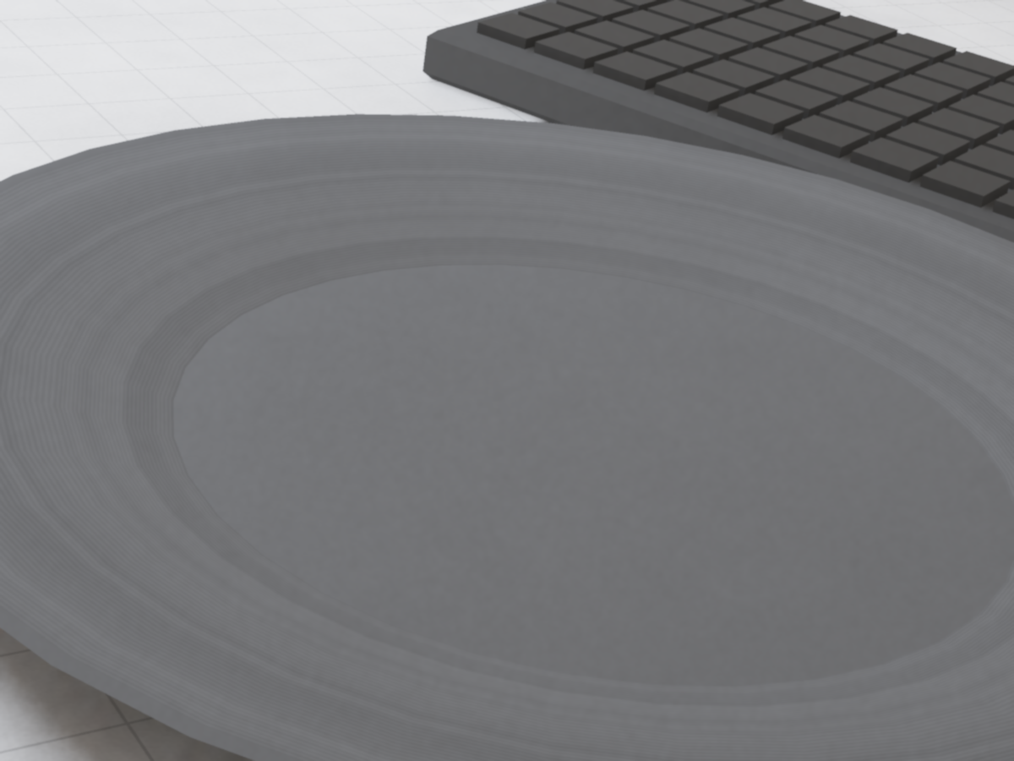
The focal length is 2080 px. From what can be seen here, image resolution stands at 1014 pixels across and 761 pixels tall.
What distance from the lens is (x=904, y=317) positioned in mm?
440

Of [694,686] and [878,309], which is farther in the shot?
[878,309]

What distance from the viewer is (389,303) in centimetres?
42.2

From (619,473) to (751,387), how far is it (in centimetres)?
5.0

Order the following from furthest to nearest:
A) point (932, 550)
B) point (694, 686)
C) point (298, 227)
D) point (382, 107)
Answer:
point (382, 107) > point (298, 227) > point (932, 550) > point (694, 686)

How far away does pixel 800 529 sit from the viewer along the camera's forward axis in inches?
14.24

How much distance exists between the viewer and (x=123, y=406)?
14.29 inches

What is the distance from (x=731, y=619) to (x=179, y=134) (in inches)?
7.36

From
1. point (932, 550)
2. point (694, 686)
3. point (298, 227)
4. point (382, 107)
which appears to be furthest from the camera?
point (382, 107)

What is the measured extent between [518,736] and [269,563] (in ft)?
0.205

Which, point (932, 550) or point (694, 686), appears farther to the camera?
point (932, 550)

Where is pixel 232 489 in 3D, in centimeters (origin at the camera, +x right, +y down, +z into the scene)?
(-4.6, 1.8, 34.8)

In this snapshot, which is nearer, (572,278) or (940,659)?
(940,659)

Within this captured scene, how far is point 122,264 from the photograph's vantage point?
1.332 feet

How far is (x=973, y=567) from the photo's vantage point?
14.09 inches

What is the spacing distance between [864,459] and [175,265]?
140 mm

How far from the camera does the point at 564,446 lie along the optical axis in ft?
1.239

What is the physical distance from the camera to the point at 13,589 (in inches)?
11.47

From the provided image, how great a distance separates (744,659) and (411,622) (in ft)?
0.170

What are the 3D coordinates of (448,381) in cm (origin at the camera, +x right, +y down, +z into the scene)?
(-1.1, 0.0, 39.4)

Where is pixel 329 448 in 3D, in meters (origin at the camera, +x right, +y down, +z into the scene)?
(-0.031, 0.012, 0.365)

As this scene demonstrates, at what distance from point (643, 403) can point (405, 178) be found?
9.6 cm

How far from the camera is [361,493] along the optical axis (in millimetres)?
352
